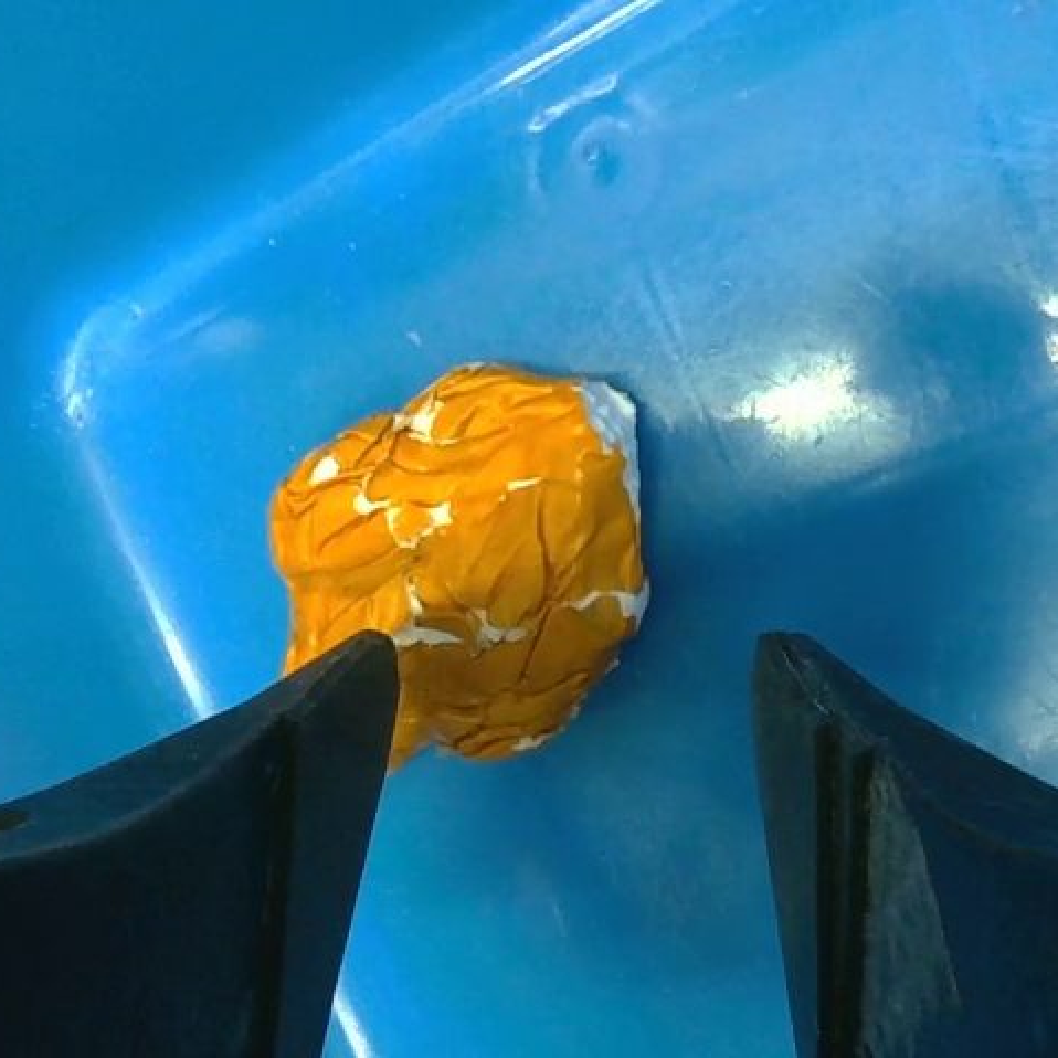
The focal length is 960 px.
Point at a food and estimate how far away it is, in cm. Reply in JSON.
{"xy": [456, 520], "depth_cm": 14.2}
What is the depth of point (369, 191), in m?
0.17
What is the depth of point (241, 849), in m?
0.09
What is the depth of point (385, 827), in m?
0.19
